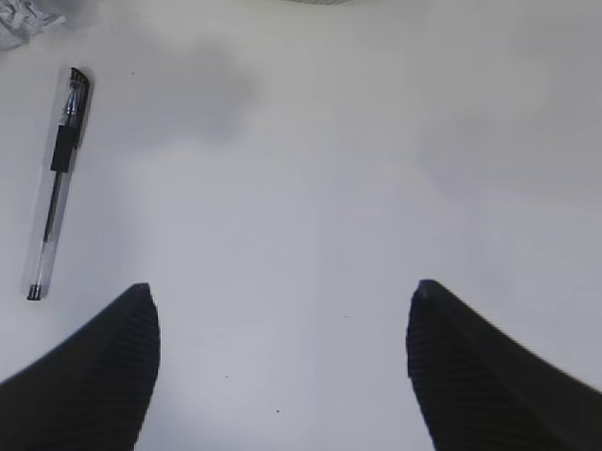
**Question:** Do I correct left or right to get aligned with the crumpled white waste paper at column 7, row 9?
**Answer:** left

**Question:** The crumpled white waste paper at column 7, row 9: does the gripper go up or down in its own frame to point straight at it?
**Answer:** up

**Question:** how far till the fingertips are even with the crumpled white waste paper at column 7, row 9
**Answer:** 20.8 centimeters

